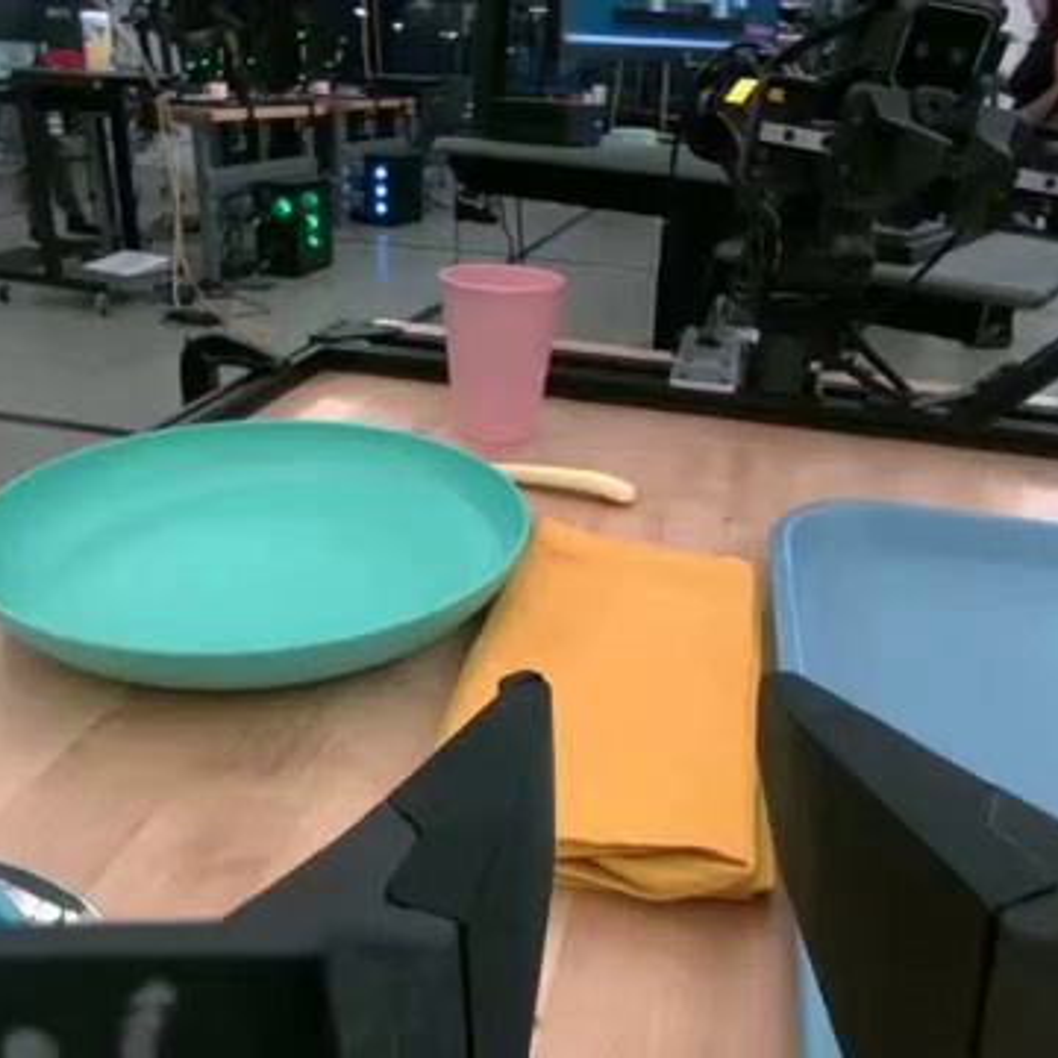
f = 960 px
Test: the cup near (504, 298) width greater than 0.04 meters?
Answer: Yes
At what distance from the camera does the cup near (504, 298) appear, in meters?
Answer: Seen from the camera, the cup near (504, 298) lies at a depth of 0.584 meters.
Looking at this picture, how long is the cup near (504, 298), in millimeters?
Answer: From one end to the other, the cup near (504, 298) is roughly 117 millimeters.
